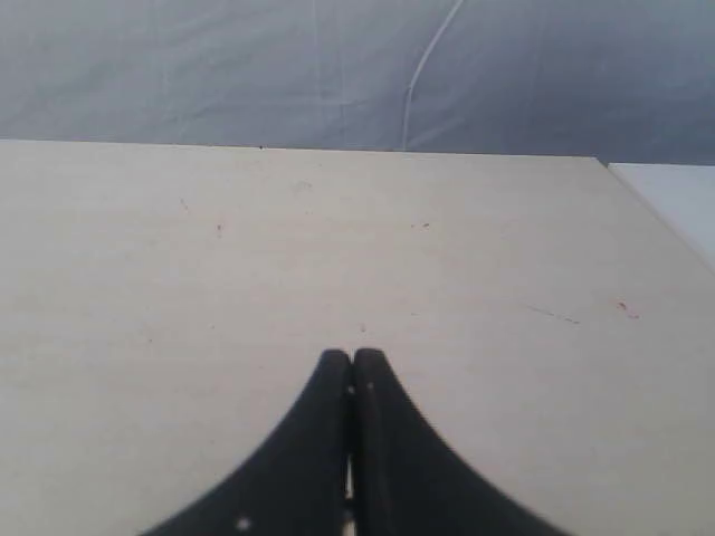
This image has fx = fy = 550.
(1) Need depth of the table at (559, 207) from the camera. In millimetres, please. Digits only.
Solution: 582
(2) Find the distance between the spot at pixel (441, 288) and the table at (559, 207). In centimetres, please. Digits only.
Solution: 20.7
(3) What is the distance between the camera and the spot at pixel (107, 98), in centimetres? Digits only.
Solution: 76.2
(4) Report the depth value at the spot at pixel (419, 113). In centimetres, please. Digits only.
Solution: 81.2
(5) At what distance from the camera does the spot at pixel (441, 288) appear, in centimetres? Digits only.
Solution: 45.3
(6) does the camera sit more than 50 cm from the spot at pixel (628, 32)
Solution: yep
